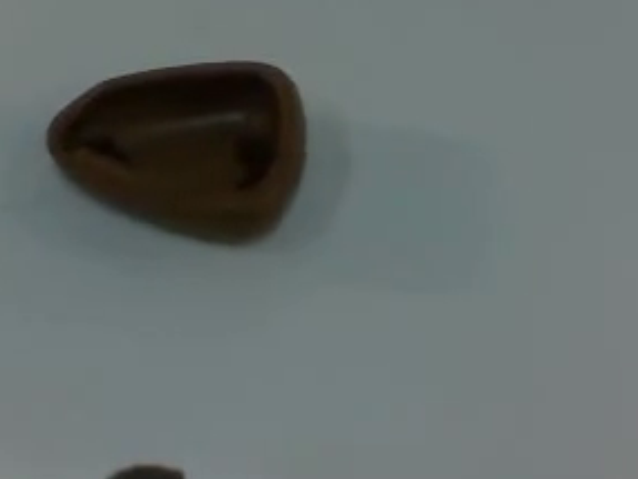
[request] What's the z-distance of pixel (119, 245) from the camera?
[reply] roughly 0.485 m
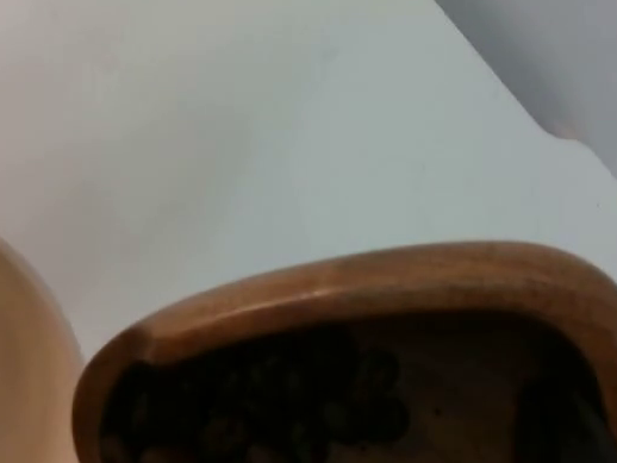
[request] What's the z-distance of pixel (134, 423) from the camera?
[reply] roughly 0.126 m
